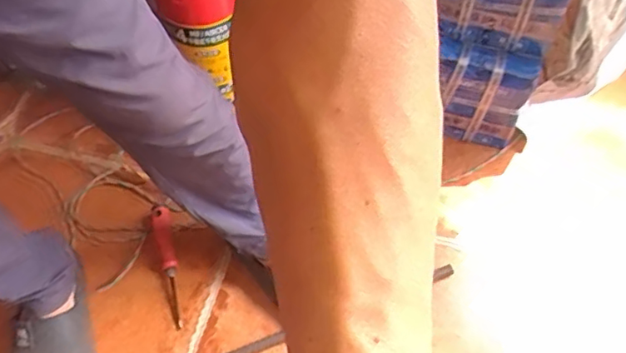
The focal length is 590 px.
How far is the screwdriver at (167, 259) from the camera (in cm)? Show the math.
Edge pixels: (158, 205), (176, 328)
Real size across the view ≈ 20.4 cm
Apparent size = √((176 − 158)² + (328 − 205)²) = 124 px
Depth = focal length × real size / apparent size = 590 × 20.4 / 124 = 97.1 cm
